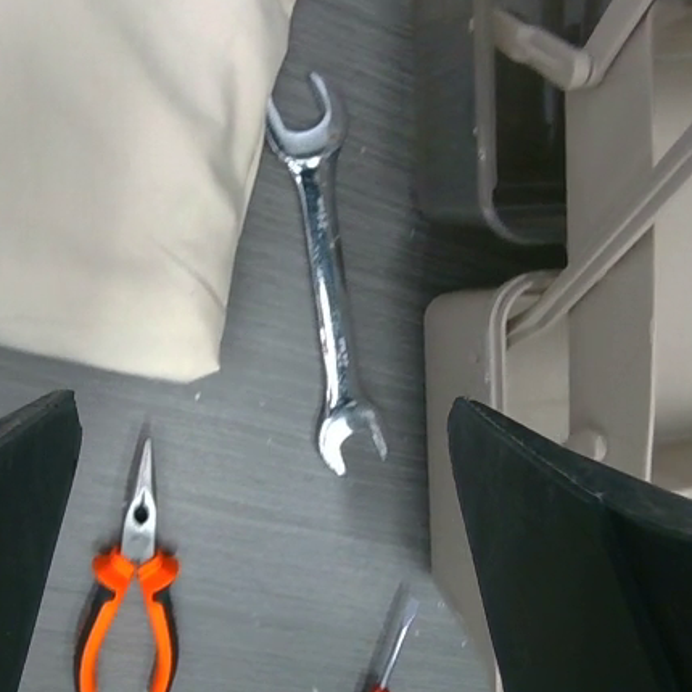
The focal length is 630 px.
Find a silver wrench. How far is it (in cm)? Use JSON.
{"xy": [309, 152], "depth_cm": 34.7}
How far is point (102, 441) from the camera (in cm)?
34.7
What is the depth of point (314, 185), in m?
0.351
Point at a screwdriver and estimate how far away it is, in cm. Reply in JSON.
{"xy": [406, 607], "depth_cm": 39.5}
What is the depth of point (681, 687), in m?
0.070
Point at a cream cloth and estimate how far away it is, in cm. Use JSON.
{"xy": [8, 139], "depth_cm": 28.0}
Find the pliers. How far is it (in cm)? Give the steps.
Pixel: (137, 557)
Endpoints: (94, 574), (177, 574)
Size in pixels = 177 − 94 = 83 px
Physical size ≈ 4.4 cm
Depth = focal length × physical size ÷ size in pixels = 630 × 4.4 ÷ 83 = 33.4 cm
